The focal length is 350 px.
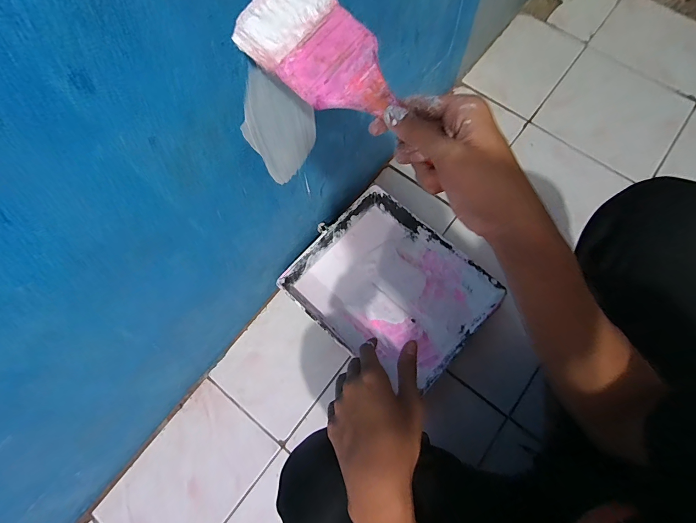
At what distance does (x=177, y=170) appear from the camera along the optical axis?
0.313 meters

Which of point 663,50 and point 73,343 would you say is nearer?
point 73,343

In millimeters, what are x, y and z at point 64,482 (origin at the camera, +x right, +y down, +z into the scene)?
(-409, 318, 499)

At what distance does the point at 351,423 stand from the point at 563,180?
2.409 ft

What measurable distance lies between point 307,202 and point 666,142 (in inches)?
33.89

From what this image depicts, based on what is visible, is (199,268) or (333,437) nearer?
(333,437)

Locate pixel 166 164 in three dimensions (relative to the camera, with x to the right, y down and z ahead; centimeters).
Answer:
(-15.6, -8.3, 29.8)

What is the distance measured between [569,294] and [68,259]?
401 millimetres

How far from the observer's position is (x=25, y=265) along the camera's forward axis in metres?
0.251

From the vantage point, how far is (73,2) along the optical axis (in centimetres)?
18.4

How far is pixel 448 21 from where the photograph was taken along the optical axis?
0.592m

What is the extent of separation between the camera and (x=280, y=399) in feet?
2.173

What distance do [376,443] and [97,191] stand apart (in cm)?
28.7

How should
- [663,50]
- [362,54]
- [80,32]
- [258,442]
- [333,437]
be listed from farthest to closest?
[663,50]
[258,442]
[333,437]
[362,54]
[80,32]

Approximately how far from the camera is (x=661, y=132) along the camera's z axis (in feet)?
2.659

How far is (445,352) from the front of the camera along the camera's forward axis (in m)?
0.634

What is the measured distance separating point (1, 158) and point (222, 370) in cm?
55.2

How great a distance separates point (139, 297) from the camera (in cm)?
38.8

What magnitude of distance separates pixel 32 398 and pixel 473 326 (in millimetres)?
623

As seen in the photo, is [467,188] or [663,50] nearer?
[467,188]

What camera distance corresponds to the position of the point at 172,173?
30.9 cm

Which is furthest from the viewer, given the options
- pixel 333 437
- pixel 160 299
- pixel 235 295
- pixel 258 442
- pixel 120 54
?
pixel 258 442

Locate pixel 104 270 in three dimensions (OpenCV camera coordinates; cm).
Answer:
(-22.3, 0.8, 31.8)
